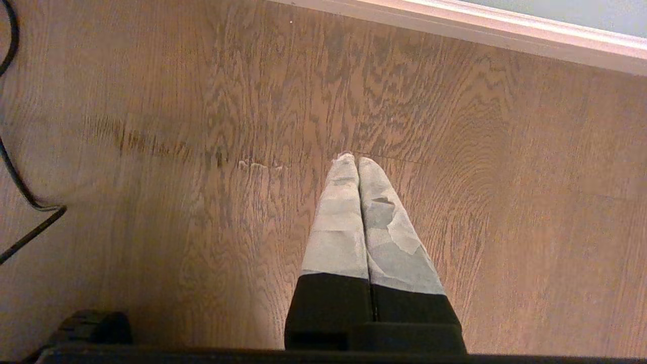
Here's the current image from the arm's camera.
- What's the depth of the spot at pixel (x=259, y=234) in this frame? Give it in centimetres. Number only.
= 58.7
- Give me the range from the camera to the spot at pixel (x=253, y=259). Give it in centimetres. Number only.
= 59.0
- Guess how far the spot at pixel (x=90, y=308) is from the lens. Give it in centimetres. Number only.
= 58.1
- Say the depth of the spot at pixel (x=156, y=123). Give it in centimetres. Number only.
= 56.3
- distance from camera to the spot at pixel (x=215, y=146)? Give it in centimetres. Number only.
= 57.1
- More than 120 centimeters between the camera and the spot at pixel (x=260, y=244)?
= No
- depth from camera for the spot at pixel (x=474, y=324)
Give it in centimetres. Number only.
= 61.9
